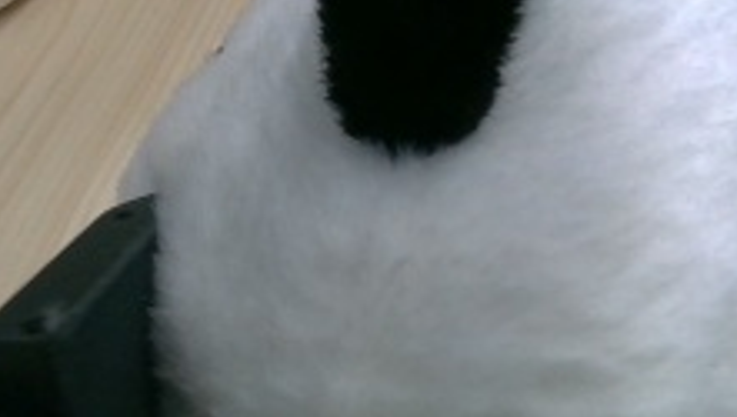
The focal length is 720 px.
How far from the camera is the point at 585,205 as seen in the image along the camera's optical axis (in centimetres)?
7.3

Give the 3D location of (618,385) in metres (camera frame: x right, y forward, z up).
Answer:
(0.025, 0.071, -0.018)

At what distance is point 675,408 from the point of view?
71mm

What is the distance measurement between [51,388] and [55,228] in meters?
0.24

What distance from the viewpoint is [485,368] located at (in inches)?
2.88

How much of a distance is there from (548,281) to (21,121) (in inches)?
11.63

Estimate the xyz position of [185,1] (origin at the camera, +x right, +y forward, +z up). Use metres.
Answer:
(-0.085, 0.337, 0.097)

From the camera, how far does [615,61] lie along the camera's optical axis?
0.08 metres

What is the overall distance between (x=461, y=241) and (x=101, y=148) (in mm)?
261

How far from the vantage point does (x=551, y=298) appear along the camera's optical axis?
7.2 centimetres

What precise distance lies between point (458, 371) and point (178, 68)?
0.899 feet

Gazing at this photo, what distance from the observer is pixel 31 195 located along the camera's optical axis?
0.30 meters

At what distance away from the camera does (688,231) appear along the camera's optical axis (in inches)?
2.87

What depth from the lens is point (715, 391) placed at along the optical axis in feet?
0.24

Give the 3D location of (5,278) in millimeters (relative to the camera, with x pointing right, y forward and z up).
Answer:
(-138, 282, -26)

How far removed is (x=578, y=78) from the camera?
7.6 centimetres

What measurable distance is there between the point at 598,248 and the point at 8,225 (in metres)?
0.28
